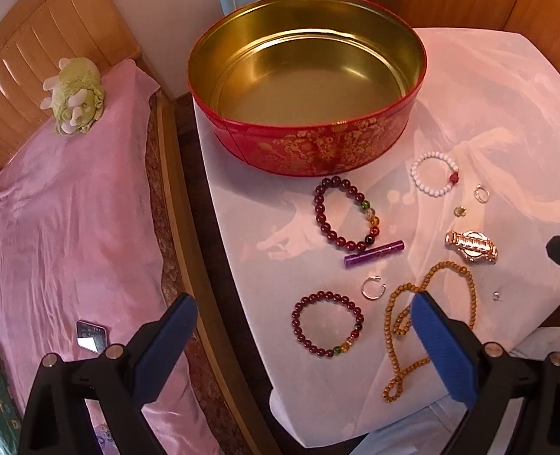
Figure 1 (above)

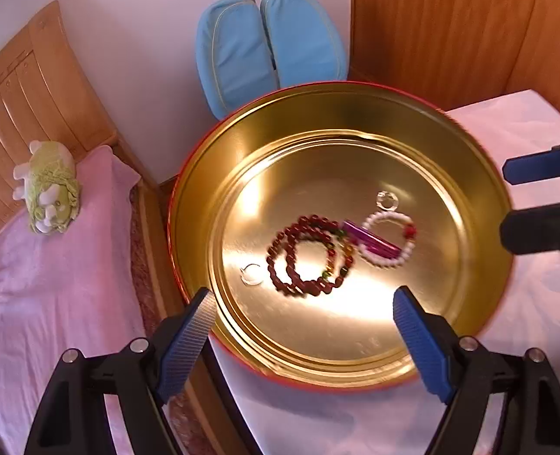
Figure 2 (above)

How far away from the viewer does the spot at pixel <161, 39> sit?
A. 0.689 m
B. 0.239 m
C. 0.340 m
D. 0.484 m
A
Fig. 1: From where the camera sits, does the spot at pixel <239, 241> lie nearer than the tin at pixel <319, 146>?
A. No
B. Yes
A
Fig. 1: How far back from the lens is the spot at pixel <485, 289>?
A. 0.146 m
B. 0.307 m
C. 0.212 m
C
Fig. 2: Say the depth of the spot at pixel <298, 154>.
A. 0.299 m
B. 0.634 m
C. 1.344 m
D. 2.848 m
A
